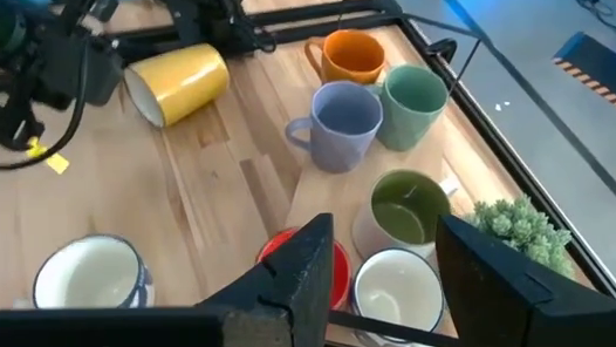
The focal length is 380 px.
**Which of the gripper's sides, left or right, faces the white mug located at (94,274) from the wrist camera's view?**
left

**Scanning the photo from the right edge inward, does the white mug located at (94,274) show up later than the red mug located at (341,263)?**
yes

